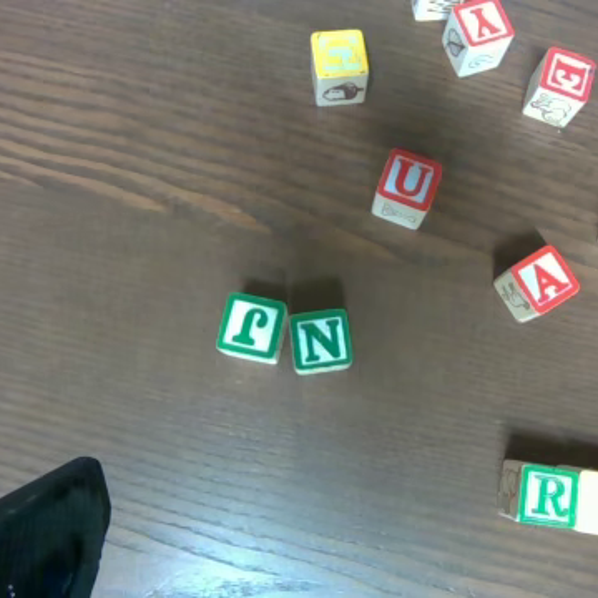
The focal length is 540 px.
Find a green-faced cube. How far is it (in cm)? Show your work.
Position in the image: (253, 318)
Edge pixels: (246, 357), (260, 297)
Span in pixels = √((260 − 246)² + (357 − 297)²) = 62 px
Real span ≈ 3.1 cm
Depth = focal length × real span ÷ span in pixels = 540 × 3.1 ÷ 62 = 27.0 cm
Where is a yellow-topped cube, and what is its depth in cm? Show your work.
Position in the image: (338, 57)
Edge pixels: (312, 69), (367, 66)
Span in pixels = √((367 − 312)² + (69 − 66)²) = 55 px
Real span ≈ 3.1 cm
Depth = focal length × real span ÷ span in pixels = 540 × 3.1 ÷ 55 = 30.4 cm
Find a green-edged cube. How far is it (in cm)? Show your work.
Position in the image: (537, 489)
Edge pixels: (501, 489), (577, 500)
Span in pixels = √((577 − 501)² + (500 − 489)²) = 77 px
Real span ≈ 3.8 cm
Depth = focal length × real span ÷ span in pixels = 540 × 3.8 ÷ 77 = 26.6 cm
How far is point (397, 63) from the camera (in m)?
0.344
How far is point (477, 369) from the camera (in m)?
0.308
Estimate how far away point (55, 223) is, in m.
0.304
